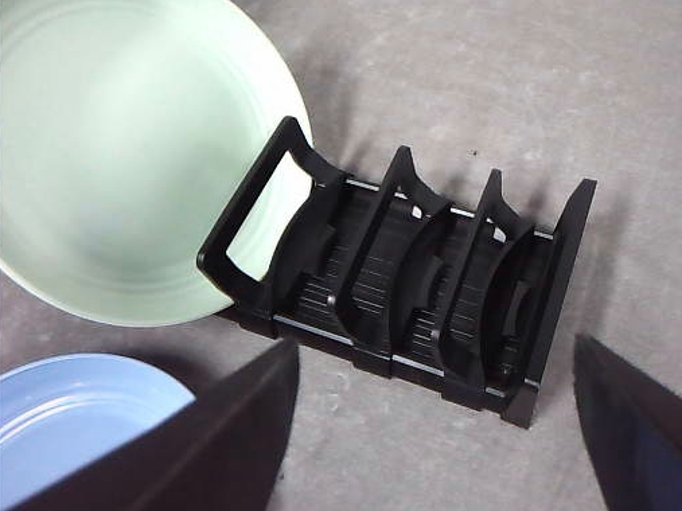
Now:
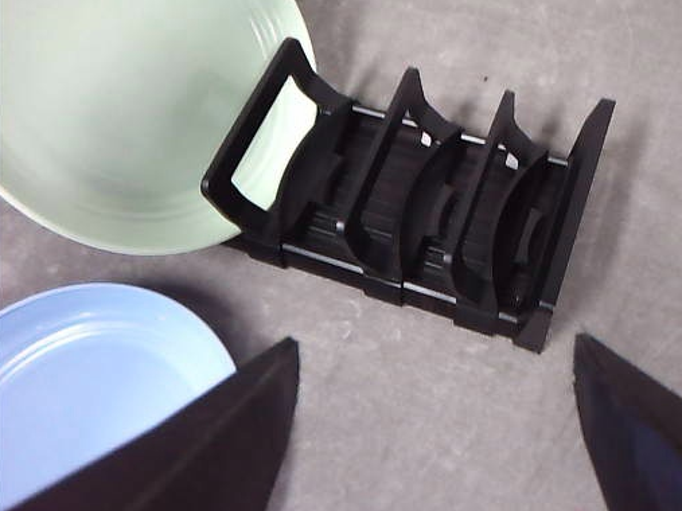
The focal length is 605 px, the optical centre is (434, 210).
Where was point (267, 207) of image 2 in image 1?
[259, 278]
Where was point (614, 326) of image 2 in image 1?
hidden
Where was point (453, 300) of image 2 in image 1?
[441, 373]
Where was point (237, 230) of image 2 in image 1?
[230, 301]
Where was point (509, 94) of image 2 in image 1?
[496, 172]
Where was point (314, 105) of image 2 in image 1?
[309, 179]
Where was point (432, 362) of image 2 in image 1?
[419, 436]
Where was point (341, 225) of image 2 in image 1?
[332, 296]
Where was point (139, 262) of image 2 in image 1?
[130, 333]
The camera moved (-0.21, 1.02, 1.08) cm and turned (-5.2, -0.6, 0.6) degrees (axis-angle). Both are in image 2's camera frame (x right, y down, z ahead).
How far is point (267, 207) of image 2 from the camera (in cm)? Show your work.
Match in image 1: (259, 278)
Lens distortion: small
Corrected for the turn = (259, 278) rotated by (5.2, 0.6, -0.6) degrees = (267, 224)
Shift in y = 224 − 207 = 17 px
Pixels from centre = 224 − 210 = 14 px
Depth = (focal length × move down − pixels from centre × move ahead) / shift = (605 × 1.02 − 14 × 1.08) / 17 = (617.1 − 15.12) / 17 = 601.98 / 17 = 35.4 cm
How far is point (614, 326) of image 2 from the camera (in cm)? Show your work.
Match in image 1: hidden, so can't triangulate
Depth by eye ≈ 33.8 cm
